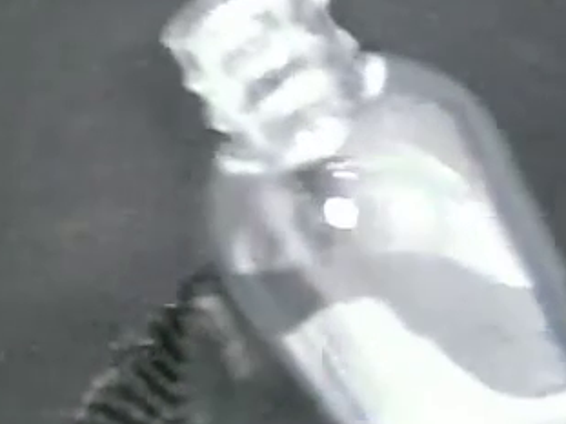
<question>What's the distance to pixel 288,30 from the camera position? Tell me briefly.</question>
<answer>That's 111 mm.</answer>
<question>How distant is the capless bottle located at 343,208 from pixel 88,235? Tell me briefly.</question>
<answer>I'd say 48 mm.</answer>
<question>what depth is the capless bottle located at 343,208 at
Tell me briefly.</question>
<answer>Around 115 mm.</answer>
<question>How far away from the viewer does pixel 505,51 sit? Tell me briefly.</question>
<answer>Roughly 123 mm.</answer>
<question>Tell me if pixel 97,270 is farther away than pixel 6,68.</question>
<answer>Yes</answer>
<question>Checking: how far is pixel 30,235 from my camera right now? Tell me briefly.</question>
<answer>Roughly 140 mm.</answer>
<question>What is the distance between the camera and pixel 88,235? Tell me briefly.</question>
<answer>Approximately 140 mm.</answer>
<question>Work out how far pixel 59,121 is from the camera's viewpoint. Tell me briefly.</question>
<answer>128 mm from the camera.</answer>
